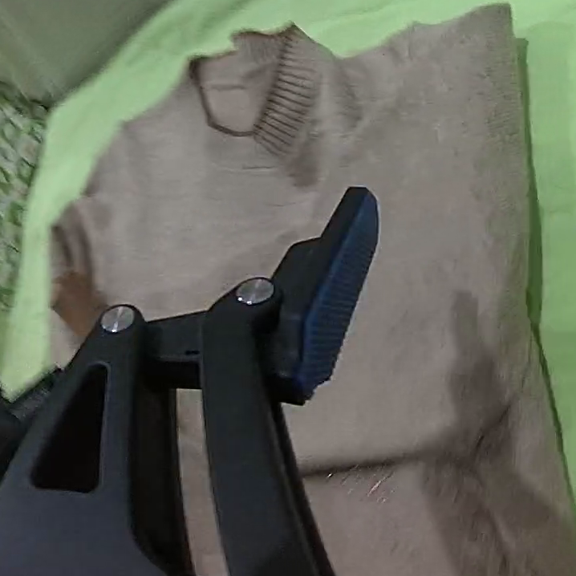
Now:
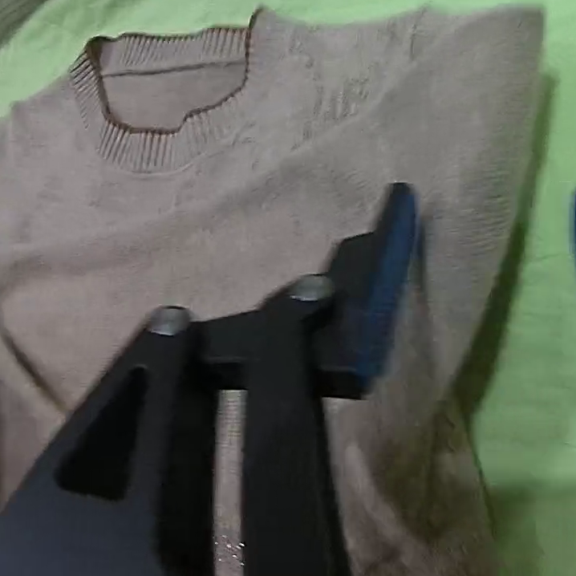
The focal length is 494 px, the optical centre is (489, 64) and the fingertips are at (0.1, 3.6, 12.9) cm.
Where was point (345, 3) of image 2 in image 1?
[415, 0]
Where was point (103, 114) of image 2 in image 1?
[206, 121]
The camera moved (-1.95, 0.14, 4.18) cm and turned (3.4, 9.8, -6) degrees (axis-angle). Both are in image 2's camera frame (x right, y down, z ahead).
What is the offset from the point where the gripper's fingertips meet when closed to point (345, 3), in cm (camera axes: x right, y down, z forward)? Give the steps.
Same point in image 1: (415, 0)
Lens distortion: too large to triangulate
Depth by eye ≈ 23.4 cm
Right of the camera ≈ -7.1 cm
Down from the camera ≈ -3.0 cm
From the fingertips = (right, down, depth) - fingertips = (-7.1, -3.0, 23.4) - (0.1, 3.6, 12.9) = (-7.2, -6.6, 10.5) cm
Between the fingers? no
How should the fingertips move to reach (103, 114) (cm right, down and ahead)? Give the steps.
Same point in image 1: (206, 121)
Lens distortion: too large to triangulate
Depth by eye ≈ 23.3 cm
Right of the camera ≈ -23.7 cm
Down from the camera ≈ 3.0 cm
From the fingertips = (right, down, depth) - fingertips = (-23.7, 3.0, 23.3) - (0.1, 3.6, 12.9) = (-23.8, -0.6, 10.4) cm
Between the fingers? no
